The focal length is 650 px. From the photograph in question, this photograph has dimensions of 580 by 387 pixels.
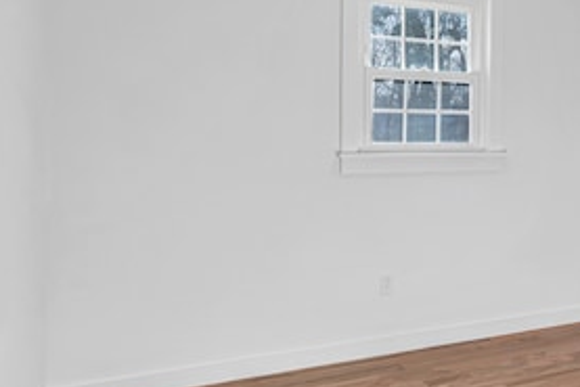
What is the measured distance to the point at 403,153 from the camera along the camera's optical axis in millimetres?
3697

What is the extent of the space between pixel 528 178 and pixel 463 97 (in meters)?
0.68

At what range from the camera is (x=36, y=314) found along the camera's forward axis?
3051 millimetres

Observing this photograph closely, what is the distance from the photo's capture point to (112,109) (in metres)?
3.33

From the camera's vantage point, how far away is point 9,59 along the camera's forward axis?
243 cm

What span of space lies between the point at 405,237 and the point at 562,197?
3.84 ft

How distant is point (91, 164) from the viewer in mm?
3326

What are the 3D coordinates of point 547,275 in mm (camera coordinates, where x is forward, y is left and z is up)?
(4028, -1691, -543)

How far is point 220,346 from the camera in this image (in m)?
3.52

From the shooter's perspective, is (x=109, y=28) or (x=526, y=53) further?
(x=526, y=53)

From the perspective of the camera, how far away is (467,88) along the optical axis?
12.7 ft

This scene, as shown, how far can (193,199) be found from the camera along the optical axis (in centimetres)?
344

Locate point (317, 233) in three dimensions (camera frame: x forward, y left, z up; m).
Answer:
(3.62, -0.17, -0.22)

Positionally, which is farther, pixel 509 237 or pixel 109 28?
pixel 509 237

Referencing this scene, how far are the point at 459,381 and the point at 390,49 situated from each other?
74.9 inches

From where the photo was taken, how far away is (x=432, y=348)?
12.5 feet

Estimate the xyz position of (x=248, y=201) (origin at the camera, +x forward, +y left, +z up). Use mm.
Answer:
(3512, 190, -40)

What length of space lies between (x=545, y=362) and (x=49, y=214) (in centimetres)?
262

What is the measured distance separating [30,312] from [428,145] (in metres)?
2.16

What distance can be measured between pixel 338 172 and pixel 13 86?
5.42 ft
